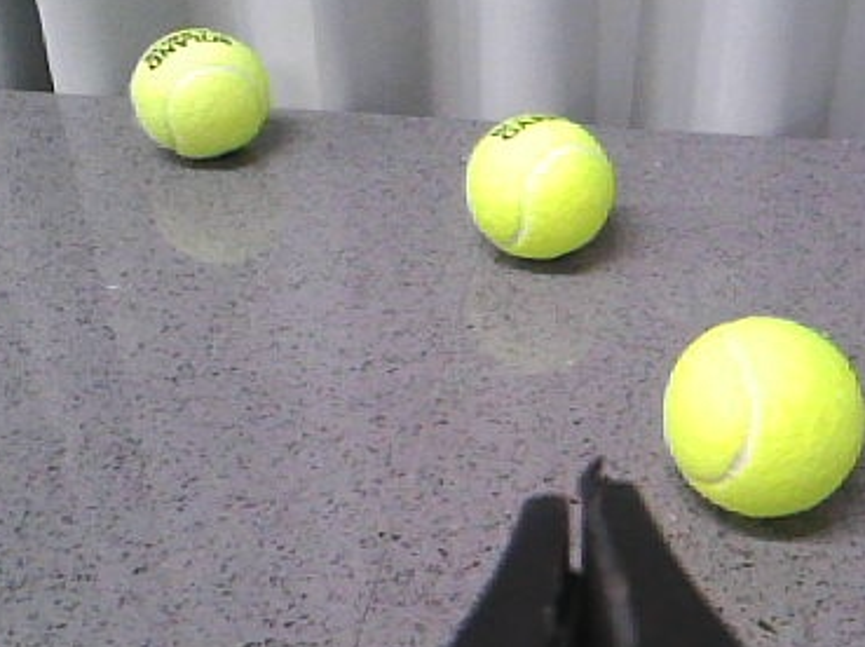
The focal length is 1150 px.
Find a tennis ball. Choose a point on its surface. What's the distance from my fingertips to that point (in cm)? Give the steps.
Where the fingertips would meet: pixel (591, 575), depth ≈ 11.7 cm
Tennis ball: pixel (763, 418), depth ≈ 36.5 cm
Forward = object depth - fingertip depth = 36.5 - 11.7 = 24.8 cm
Right of the fingertips ≈ 6.0 cm
Down from the fingertips ≈ 1.8 cm
Straight-line distance = sqrt(forward^2 + right^2 + down^2) = sqrt(24.8^2 + 6.0^2 + 1.8^2) = 25.6 cm
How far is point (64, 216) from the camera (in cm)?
56.1
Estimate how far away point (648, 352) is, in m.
0.478
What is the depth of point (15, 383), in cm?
44.9
